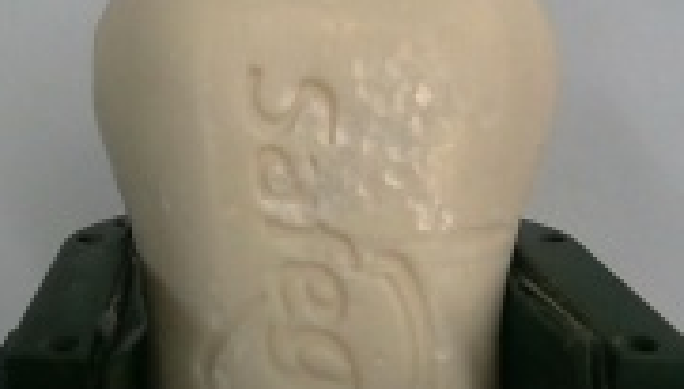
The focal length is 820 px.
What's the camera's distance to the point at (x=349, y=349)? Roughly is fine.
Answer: Somewhere near 8 cm.
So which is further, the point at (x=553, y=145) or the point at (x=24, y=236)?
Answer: I think the point at (x=553, y=145).
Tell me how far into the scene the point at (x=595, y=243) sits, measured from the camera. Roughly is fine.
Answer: Estimated at 19 cm.
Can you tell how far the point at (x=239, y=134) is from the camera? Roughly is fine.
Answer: 8 cm.
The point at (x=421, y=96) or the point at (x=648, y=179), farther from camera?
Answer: That would be the point at (x=648, y=179).
